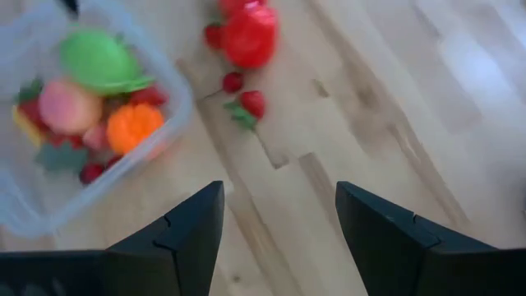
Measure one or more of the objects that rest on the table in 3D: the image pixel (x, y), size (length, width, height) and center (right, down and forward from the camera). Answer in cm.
red toy strawberry: [152, 95], [3.0, 1.5, 3.6], [-10.9, -4.5, 26.4] cm
red toy strawberry: [250, 107], [3.6, 3.2, 3.4], [-1.3, -3.5, 26.2] cm

